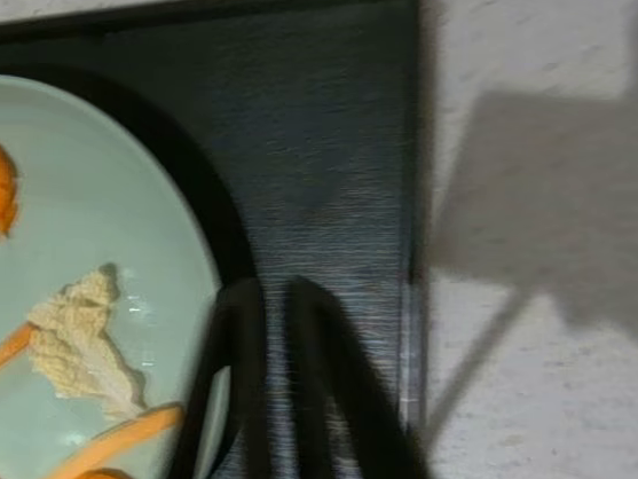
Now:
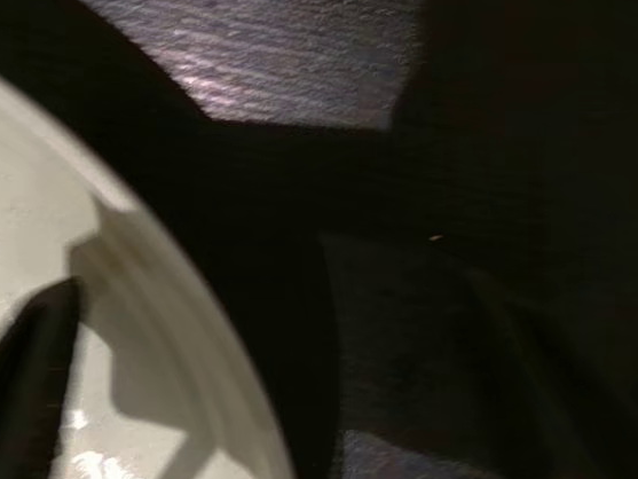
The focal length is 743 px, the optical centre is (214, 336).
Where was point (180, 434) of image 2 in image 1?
[178, 271]
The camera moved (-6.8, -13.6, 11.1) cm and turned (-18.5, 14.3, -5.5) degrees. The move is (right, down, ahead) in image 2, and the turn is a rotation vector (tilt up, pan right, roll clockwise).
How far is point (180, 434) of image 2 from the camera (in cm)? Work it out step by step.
Same point in image 1: (178, 271)
Lens distortion: small
Without the rotation = (178, 271) rotated by (18.5, -14.3, 5.5) degrees = (-8, -11)
Shift in y = -11 - 434 = -445 px
Pixels from centre = -11 - 336 = -347 px
Depth = (focal length × move down - pixels from centre × move ahead) / shift = (743 × (-13.6) - (-347) × 11.1) / (-445) = (-10104.8 - (-3851.7)) / (-445) = -6253.1 / (-445) = 14.1 cm
